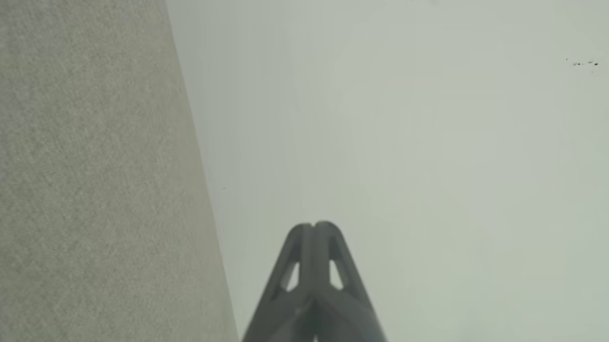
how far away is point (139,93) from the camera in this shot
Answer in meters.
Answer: 0.284
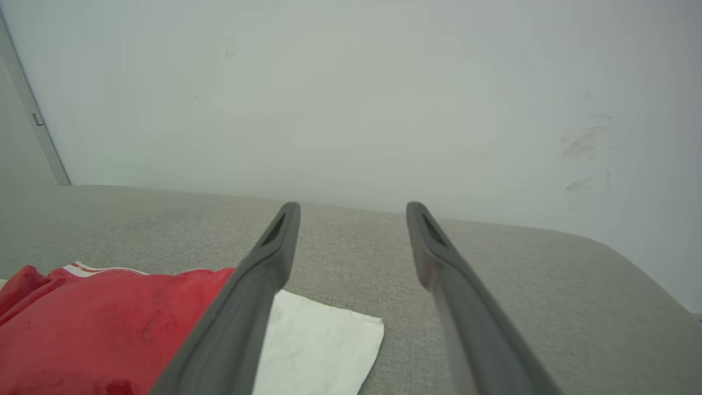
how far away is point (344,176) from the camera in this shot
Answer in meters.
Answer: 0.643
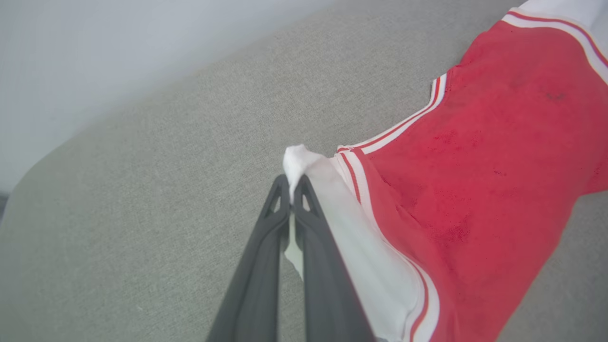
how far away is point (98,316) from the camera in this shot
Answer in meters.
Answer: 0.209
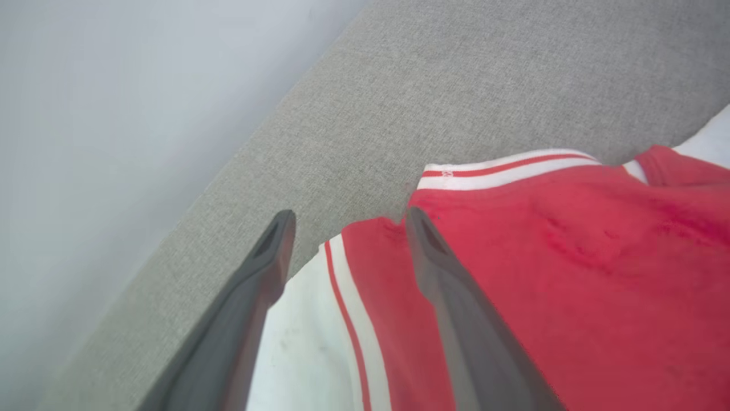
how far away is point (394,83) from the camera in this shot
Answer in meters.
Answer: 0.228
